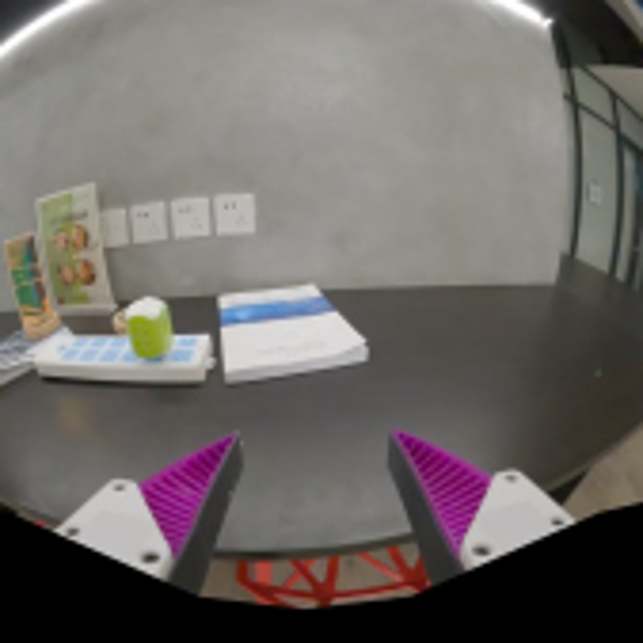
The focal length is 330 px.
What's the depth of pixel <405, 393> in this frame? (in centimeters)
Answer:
Approx. 43.0 cm.
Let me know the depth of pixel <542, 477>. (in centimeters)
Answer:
Approx. 27.0 cm.
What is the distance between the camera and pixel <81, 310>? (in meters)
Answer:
Approx. 0.658 m.
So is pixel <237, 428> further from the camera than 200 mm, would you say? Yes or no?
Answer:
Yes.
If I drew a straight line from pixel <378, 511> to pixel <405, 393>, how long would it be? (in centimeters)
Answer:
Approx. 19.0 cm.
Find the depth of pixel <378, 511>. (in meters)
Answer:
Approx. 0.267 m.
